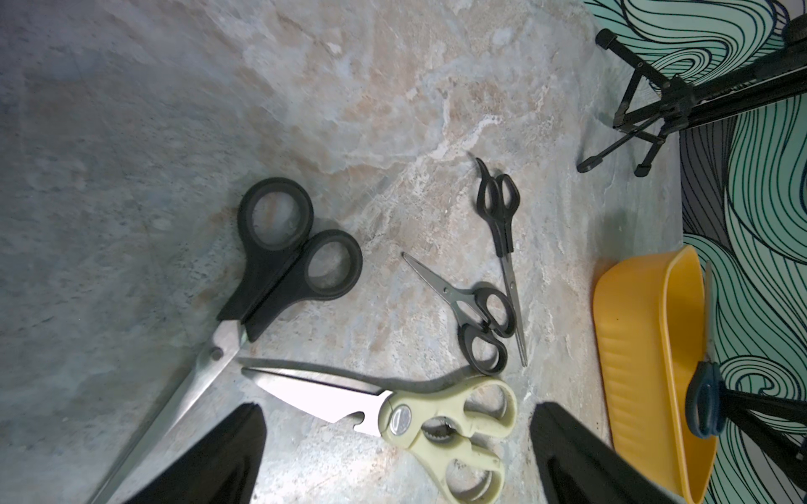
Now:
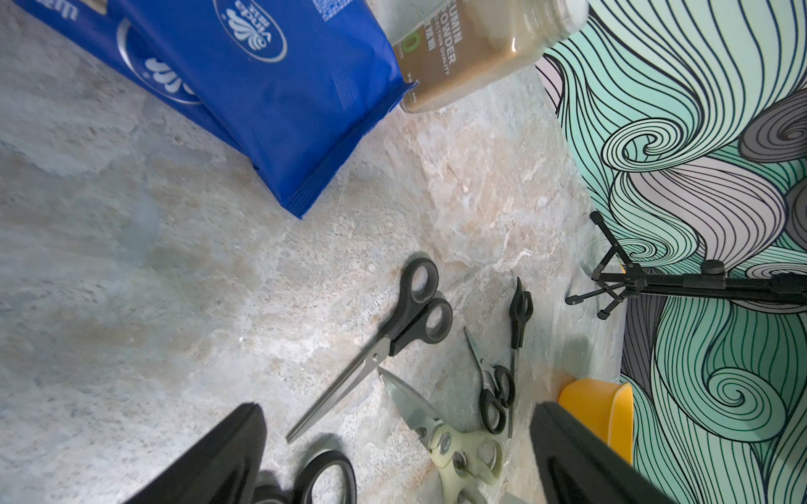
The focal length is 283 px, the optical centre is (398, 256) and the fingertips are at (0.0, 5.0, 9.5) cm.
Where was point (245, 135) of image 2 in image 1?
out of view
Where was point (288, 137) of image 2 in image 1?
out of view
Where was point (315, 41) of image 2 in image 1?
out of view
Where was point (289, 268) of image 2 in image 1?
out of view
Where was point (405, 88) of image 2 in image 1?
out of view
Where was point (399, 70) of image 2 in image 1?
out of view
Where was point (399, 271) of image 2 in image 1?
[231, 213]
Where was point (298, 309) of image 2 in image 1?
[6, 337]
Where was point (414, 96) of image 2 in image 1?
out of view
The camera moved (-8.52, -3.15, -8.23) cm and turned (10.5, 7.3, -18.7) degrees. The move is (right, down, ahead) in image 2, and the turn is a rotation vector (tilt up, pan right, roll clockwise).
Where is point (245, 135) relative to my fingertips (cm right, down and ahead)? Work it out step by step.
In image 1: out of view, so can't triangulate
Depth by eye ~ 11.3 cm
Right of the camera ~ -6.1 cm
Down from the camera ~ -4.6 cm
Offset = (right, down, depth) - fingertips = (-6.1, -4.6, 11.3) - (0.0, 5.0, 9.5) = (-6.1, -9.6, 1.8) cm
Would the fingertips close on that exact spot? no
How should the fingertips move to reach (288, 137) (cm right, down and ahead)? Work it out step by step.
In image 1: out of view, so can't triangulate
Depth by eye ~ 12.9 cm
Right of the camera ~ -5.0 cm
Down from the camera ~ -5.1 cm
Offset = (right, down, depth) - fingertips = (-5.0, -5.1, 12.9) - (0.0, 5.0, 9.5) = (-5.0, -10.1, 3.4) cm
Would the fingertips close on that exact spot? no
